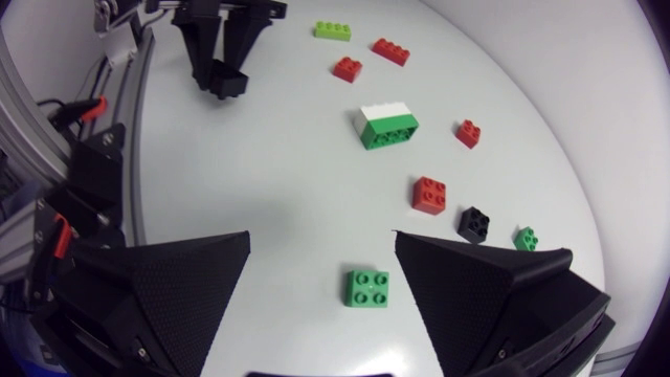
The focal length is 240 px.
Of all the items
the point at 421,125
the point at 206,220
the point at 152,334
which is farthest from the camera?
the point at 421,125

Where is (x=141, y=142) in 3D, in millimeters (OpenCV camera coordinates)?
(-217, -40, 218)

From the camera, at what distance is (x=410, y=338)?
0.567ft

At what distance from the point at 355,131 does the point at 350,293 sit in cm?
17.9

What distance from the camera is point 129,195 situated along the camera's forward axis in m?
0.163

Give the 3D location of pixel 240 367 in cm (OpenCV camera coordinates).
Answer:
(-7.0, 15.5, 13.9)

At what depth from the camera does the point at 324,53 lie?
1.145 ft

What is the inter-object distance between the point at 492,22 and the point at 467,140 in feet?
1.851

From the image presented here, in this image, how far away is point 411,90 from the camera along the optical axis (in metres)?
0.341

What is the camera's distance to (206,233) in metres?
0.189

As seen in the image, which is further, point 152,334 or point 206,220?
point 206,220

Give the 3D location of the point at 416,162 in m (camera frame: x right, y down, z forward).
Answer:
(0.107, -0.017, 0.270)

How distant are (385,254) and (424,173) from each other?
112mm

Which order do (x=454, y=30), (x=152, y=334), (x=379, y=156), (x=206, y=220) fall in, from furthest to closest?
1. (x=454, y=30)
2. (x=379, y=156)
3. (x=206, y=220)
4. (x=152, y=334)

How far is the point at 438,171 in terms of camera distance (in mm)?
271

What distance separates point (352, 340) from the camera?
0.548 feet

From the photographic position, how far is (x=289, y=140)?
25.2 cm

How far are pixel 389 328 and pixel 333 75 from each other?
0.319 metres

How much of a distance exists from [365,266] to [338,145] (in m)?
0.132

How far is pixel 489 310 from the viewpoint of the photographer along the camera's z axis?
45mm

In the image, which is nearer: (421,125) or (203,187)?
(203,187)

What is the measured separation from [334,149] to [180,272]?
217 millimetres

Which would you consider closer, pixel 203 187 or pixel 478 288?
pixel 478 288
